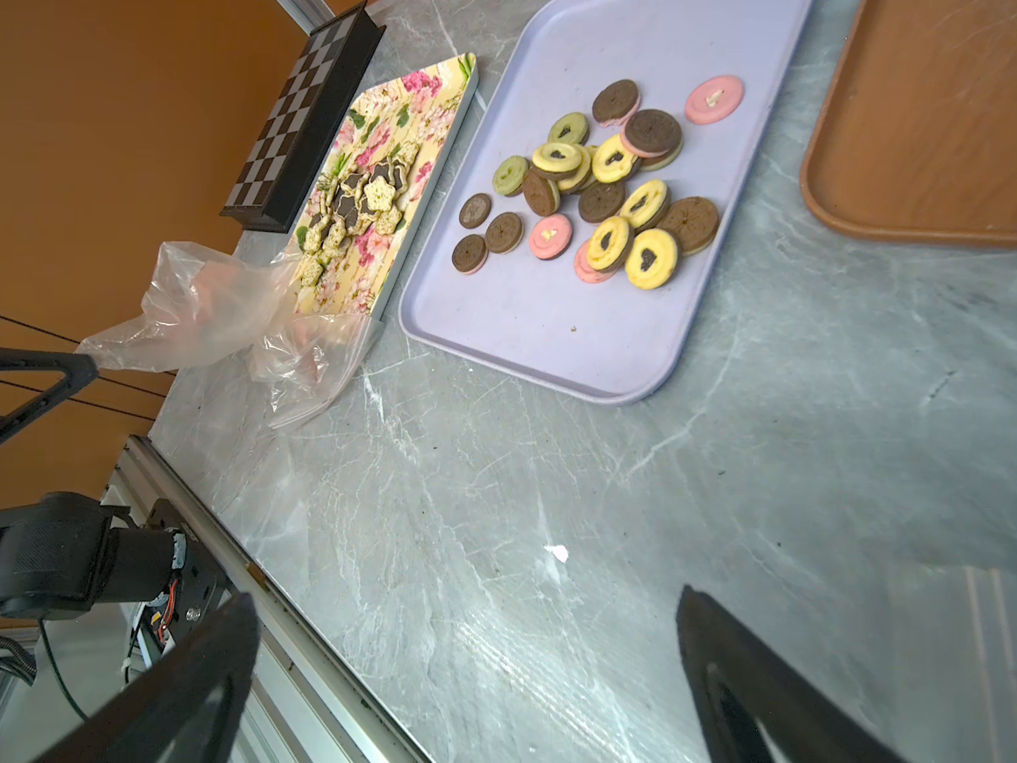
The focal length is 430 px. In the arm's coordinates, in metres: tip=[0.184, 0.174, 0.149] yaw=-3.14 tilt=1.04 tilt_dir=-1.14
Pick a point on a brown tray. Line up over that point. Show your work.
Brown tray: pixel (949, 152)
Where the gripper would land: (644, 604)
Gap right in the image ≈ 0.157 m
Gap up in the image ≈ 0.168 m
Image right, in the arm's axes = (cos(yaw), sin(yaw)) = (cos(-3.14), sin(-3.14)) = (-1.000, -0.002)
Image up, in the arm's axes = (-sin(yaw), cos(yaw)) = (0.002, -1.000)
Move = gap right × image right + gap up × image up = 0.157 × (-1.000, -0.002) + 0.168 × (0.002, -1.000) = (-0.157, -0.168) m
Goal = tip + move = (0.184, 0.174) + (-0.157, -0.168) = (0.027, 0.006) m
Length of the move = √((-0.157)² + (-0.168)²) = 0.230 m
Lined up to begin with (within 0.02 m)? 0.230 ≥ 0.02, so no
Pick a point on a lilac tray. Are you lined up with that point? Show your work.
Lilac tray: pixel (577, 337)
Where the gripper would land: (644, 604)
Gap right in the image ≈ -0.018 m
Gap up in the image ≈ 0.137 m
Image right, in the arm's axes = (cos(yaw), sin(yaw)) = (cos(-3.14), sin(-3.14)) = (-1.000, -0.002)
Image up, in the arm's axes = (-sin(yaw), cos(yaw)) = (0.002, -1.000)
Move = gap right × image right + gap up × image up = -0.018 × (-1.000, -0.002) + 0.137 × (0.002, -1.000) = (0.018, -0.137) m
Goal = tip + move = (0.184, 0.174) + (0.018, -0.137) = (0.202, 0.037) m
Length of the move = √(0.018² + (-0.137)²) = 0.138 m
Lined up (within 0.02 m)? 0.138 ≥ 0.02, so no
